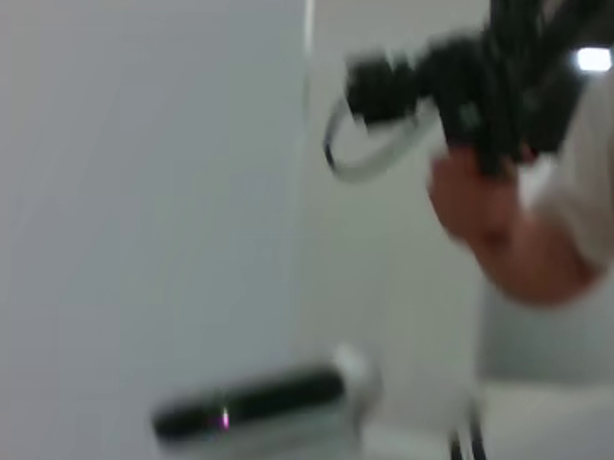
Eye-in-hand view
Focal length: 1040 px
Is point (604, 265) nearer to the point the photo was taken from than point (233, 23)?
no
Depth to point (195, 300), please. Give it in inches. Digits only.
30.7
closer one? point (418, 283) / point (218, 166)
point (218, 166)
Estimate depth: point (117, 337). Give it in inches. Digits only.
30.4
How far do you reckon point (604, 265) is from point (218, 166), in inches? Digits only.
18.0
